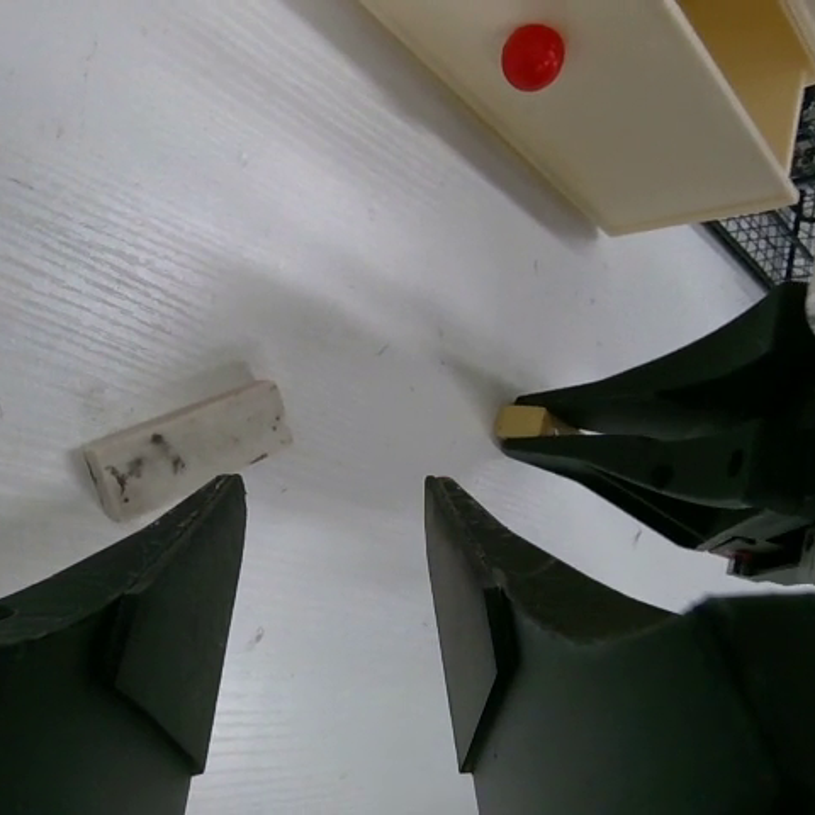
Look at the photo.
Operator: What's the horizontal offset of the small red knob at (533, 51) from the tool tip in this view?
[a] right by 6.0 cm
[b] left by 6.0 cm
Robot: a
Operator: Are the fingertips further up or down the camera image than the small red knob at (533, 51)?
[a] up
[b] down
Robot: b
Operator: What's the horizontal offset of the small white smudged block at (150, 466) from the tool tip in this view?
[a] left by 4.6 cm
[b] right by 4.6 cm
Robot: a
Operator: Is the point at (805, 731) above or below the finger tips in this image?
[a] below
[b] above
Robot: a
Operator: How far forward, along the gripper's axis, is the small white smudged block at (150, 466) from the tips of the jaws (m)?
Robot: 0.014 m
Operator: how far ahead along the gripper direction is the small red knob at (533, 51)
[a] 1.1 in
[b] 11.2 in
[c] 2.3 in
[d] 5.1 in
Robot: d
